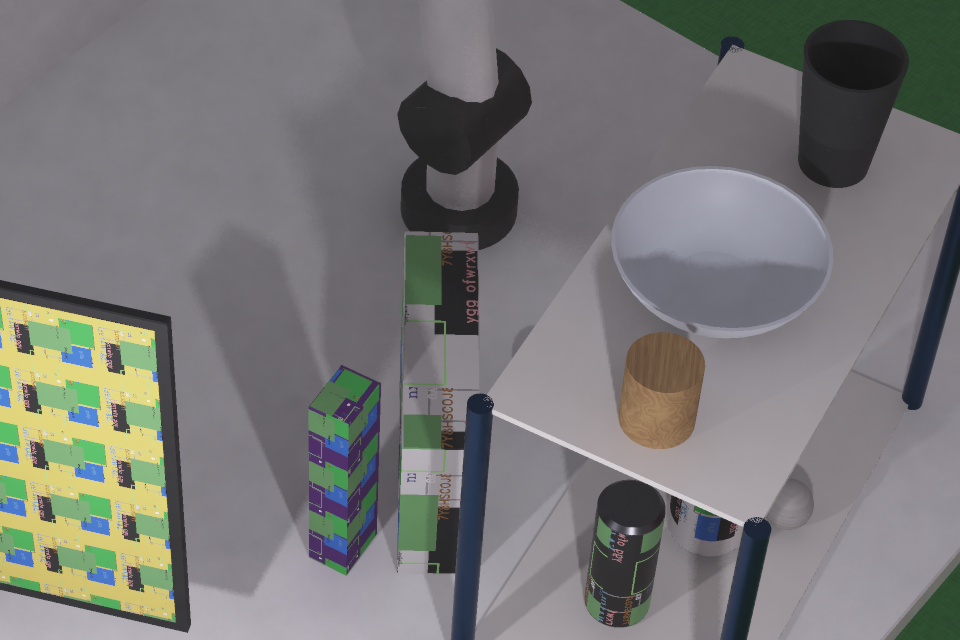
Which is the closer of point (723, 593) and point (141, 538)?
point (141, 538)

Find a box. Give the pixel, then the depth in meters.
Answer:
(435, 393), 2.033 meters

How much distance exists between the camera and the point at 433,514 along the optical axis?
2.06 m

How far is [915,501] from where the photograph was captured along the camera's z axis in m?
2.20

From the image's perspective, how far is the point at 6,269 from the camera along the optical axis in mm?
2317

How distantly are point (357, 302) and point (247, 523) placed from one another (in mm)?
258

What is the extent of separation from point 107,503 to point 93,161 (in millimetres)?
616

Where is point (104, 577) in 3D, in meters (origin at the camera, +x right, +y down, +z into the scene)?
(-0.279, 0.191, 1.938)

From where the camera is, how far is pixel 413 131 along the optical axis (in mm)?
2279

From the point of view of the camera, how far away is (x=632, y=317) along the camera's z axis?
6.204ft

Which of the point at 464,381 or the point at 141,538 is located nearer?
the point at 141,538

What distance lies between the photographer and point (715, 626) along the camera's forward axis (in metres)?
2.10

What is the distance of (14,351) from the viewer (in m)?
1.76

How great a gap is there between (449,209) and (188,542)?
1.340 feet

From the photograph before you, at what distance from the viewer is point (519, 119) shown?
7.546 ft

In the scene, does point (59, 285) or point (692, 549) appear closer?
point (692, 549)

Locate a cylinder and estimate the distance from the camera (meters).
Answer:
(661, 390), 1.768 meters

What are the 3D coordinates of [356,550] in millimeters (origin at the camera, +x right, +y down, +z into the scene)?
(-100, 187, 2115)

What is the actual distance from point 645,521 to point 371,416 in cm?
22.5
